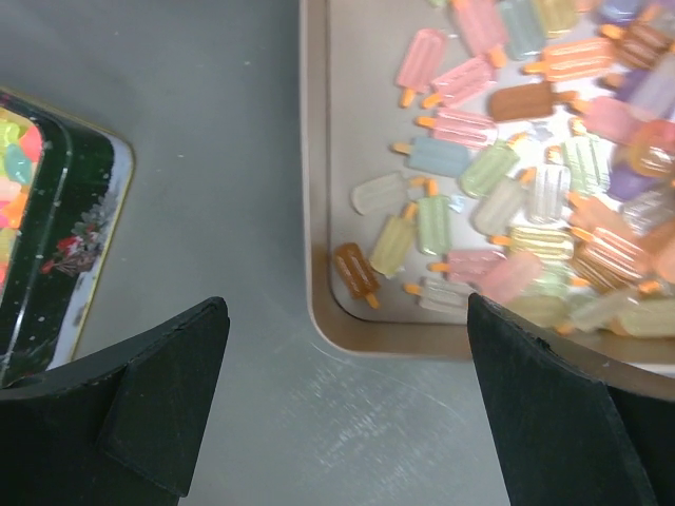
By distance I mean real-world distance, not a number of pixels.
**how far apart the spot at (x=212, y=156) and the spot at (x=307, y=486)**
My estimate is 7.1 inches.

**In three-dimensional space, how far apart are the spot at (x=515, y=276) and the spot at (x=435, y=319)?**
Around 1.7 inches, point to point.

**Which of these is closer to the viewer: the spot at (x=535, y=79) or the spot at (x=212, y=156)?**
The spot at (x=535, y=79) is nearer.

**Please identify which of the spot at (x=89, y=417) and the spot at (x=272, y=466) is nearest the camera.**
The spot at (x=89, y=417), I think.

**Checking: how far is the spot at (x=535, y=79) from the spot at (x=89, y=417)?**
The distance is about 7.9 inches.

